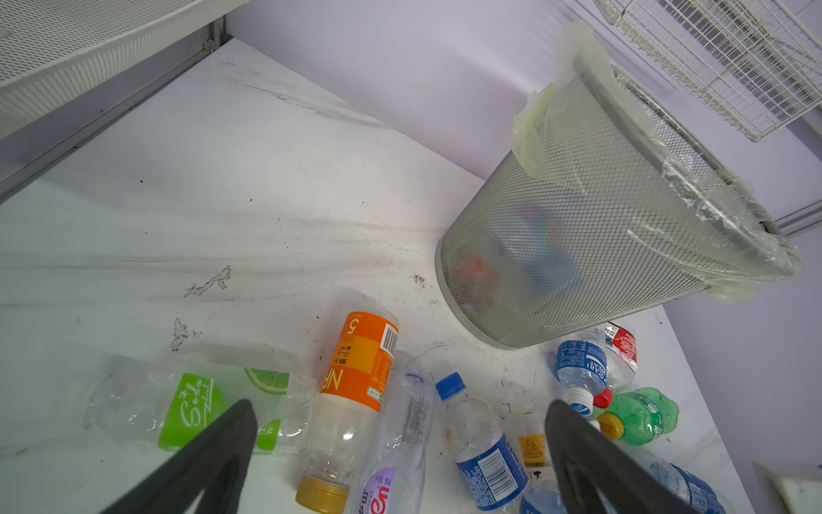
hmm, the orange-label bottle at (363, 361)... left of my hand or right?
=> I'd say left.
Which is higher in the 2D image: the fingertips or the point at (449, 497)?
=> The fingertips are higher in the 2D image.
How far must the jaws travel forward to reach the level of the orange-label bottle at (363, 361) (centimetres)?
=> Something like 13.1 centimetres.
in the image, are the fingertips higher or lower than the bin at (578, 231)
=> The fingertips are lower in the image.
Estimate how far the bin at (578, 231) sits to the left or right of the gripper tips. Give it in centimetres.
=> Just about 15.7 centimetres to the right.
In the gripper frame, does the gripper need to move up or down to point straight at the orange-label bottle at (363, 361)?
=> It's down.
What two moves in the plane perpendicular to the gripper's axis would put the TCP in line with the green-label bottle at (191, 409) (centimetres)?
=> It's 14.4 centimetres to the left and 8.8 centimetres down in the gripper's frame.
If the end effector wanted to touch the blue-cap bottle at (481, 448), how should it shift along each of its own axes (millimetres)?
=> The hand-frame displacement from the fingertips to the blue-cap bottle at (481, 448) is 76 millimetres to the right, 200 millimetres down and 109 millimetres forward.
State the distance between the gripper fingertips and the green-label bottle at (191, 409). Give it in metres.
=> Estimated at 0.182 metres.
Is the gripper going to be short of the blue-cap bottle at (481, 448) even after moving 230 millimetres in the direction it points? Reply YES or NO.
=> NO
